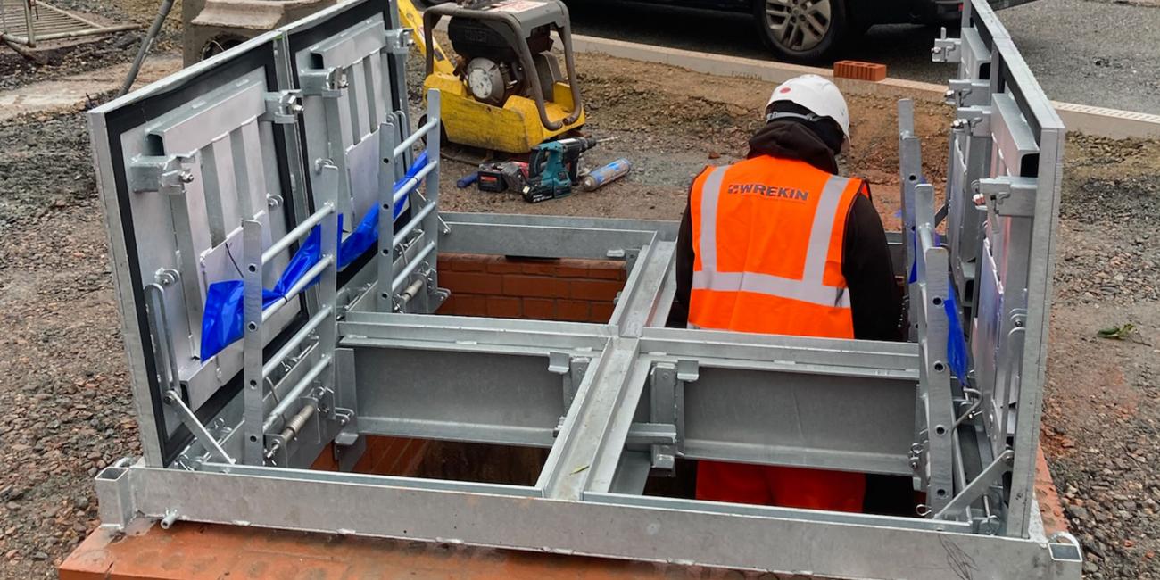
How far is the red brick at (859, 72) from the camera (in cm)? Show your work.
Edges: (833, 67), (886, 74)
Physical size ≈ 40.9 cm
Size in the image = √((886 − 833)² + (74 − 67)²) = 53 px
Focal length ≈ 1180 px
Depth = focal length × physical size ÷ size in the image = 1180 × 40.9 ÷ 53 = 910.6 cm
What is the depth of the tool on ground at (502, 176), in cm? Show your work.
Edges: (476, 176), (527, 178)
Physical size ≈ 35.7 cm
Size in the image = √((527 − 476)² + (178 − 176)²) = 51 px
Depth = focal length × physical size ÷ size in the image = 1180 × 35.7 ÷ 51 = 826.0 cm
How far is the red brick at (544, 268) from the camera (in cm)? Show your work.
Edges: (525, 268), (560, 268)
Physical size ≈ 14.4 cm
Size in the image = 560 − 525 = 35 px
Depth = focal length × physical size ÷ size in the image = 1180 × 14.4 ÷ 35 = 485.5 cm
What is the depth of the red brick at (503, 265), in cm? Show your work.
Edges: (484, 265), (527, 265)
Physical size ≈ 17.5 cm
Size in the image = 527 − 484 = 43 px
Depth = focal length × physical size ÷ size in the image = 1180 × 17.5 ÷ 43 = 480.2 cm
